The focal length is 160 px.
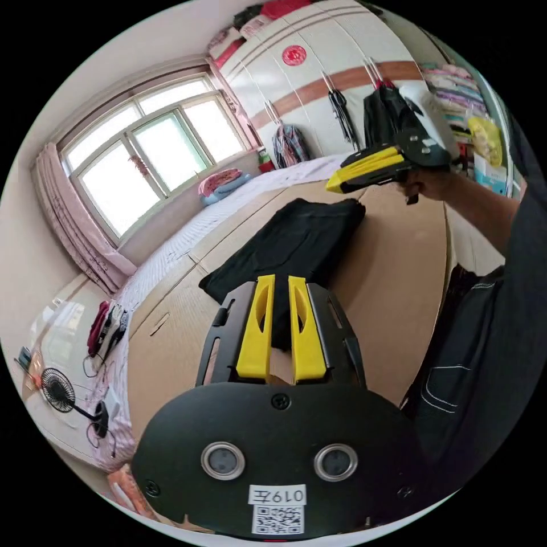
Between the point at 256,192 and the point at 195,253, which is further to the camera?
the point at 256,192

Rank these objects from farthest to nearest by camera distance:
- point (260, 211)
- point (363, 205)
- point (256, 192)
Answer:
point (256, 192), point (260, 211), point (363, 205)

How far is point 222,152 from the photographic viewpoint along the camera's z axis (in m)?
2.480

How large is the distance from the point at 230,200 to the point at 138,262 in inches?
66.66

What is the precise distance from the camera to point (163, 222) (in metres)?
2.031

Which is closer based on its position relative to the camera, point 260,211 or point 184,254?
point 260,211

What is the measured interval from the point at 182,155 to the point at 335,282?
129.55 inches

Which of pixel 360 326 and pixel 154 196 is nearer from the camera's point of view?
pixel 360 326

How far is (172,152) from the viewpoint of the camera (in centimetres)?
193.1

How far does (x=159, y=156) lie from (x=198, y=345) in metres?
3.172

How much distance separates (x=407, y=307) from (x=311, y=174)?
109.3 centimetres

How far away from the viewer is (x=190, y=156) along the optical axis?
214.8 centimetres

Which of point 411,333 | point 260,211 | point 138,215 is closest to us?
point 411,333

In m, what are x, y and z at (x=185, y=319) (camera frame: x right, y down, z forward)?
(-0.280, 0.131, 0.445)

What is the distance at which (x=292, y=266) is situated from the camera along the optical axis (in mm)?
310

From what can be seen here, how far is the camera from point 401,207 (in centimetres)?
34.5

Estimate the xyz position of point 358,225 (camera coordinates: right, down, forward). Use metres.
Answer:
(0.211, -0.131, 0.366)

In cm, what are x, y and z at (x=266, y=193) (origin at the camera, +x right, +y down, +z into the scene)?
(-6.5, -59.3, 104.7)

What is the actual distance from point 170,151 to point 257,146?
170.3 cm

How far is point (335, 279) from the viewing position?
0.304m

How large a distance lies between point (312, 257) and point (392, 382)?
9.47 inches

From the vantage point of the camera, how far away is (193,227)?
5.218ft

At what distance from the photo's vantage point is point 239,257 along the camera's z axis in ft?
1.496
